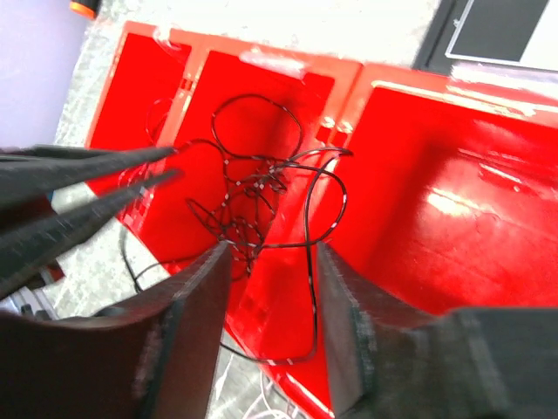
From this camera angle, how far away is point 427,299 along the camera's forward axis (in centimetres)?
19.0

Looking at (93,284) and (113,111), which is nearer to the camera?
(113,111)

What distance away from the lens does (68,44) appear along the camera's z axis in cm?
56.5

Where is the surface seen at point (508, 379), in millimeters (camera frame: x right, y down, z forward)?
(19, 15, 29)

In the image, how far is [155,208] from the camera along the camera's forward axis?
0.230 meters

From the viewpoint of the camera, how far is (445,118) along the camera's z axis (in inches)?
5.53

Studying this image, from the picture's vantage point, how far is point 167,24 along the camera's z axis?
0.401m

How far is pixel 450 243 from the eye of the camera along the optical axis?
187 mm

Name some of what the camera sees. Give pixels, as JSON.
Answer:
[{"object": "black cable", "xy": [313, 288]}]

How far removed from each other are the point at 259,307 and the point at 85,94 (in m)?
0.512

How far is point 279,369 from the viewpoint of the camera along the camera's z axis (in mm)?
186

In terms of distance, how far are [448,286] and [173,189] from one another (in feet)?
0.592

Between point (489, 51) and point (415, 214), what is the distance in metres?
0.092

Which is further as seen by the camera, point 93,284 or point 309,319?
point 93,284

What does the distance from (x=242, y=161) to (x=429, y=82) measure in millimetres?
158

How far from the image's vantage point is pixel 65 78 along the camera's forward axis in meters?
0.577

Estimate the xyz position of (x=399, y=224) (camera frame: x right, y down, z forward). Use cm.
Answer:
(6.8, 1.0, 20.4)
